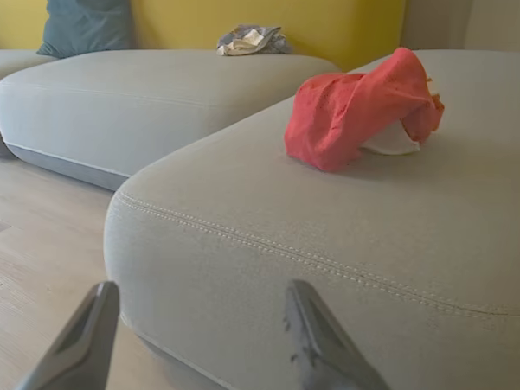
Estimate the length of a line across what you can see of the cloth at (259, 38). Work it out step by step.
True size ≈ 18.7 cm
Endpoints: (218, 40), (285, 38)
Apparent size = √((285 - 218)² + (40 - 38)²) = 67 px
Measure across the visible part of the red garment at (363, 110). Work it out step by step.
True size ≈ 16.0 cm
Endpoints: (284, 137), (428, 89)
Apparent size = √((428 - 284)² + (137 - 89)²) = 152 px
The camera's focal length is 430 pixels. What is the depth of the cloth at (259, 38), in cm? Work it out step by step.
Distance from the camera = focal length · true size / apparent size = 430 · 18.7 / 67 = 120.0 cm
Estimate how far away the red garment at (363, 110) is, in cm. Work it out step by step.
Distance from the camera = focal length · true size / apparent size = 430 · 16.0 / 152 = 45.3 cm
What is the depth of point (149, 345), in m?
0.68
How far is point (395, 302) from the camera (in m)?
0.36
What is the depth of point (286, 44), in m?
1.19
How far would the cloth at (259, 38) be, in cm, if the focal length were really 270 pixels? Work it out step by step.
Distance from the camera = focal length · true size / apparent size = 270 · 18.7 / 67 = 75.4 cm
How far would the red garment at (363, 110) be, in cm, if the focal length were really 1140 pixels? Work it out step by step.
Distance from the camera = focal length · true size / apparent size = 1140 · 16.0 / 152 = 120.0 cm
